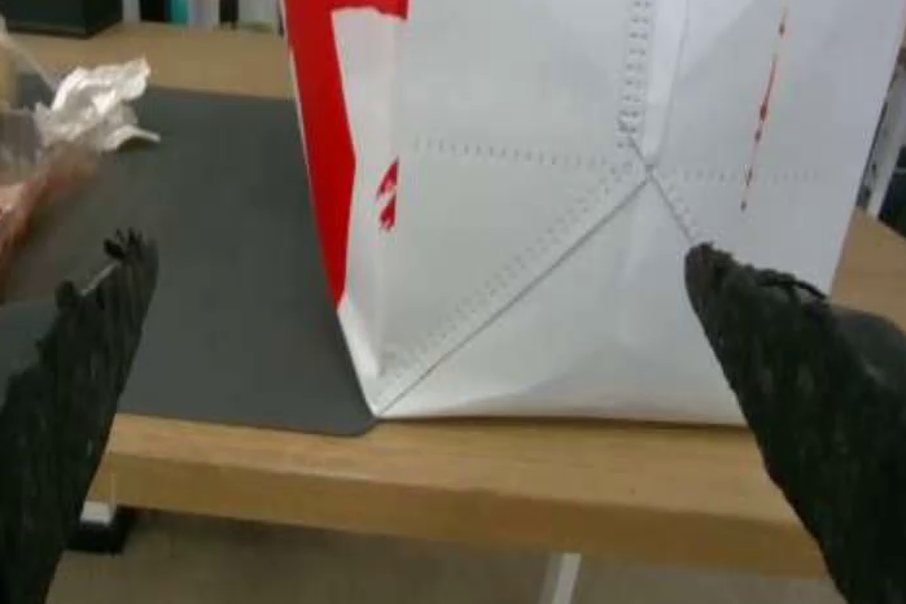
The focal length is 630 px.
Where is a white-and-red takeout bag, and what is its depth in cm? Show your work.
Location: (596, 22)
Endpoints: (300, 106), (880, 106)
Apparent size = 880 - 300 = 580 px
Physical size ≈ 23.9 cm
Distance = focal length * physical size / apparent size = 630 * 23.9 / 580 = 26.0 cm
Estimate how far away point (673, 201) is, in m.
0.25
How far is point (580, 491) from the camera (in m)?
0.26
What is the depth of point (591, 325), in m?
0.26
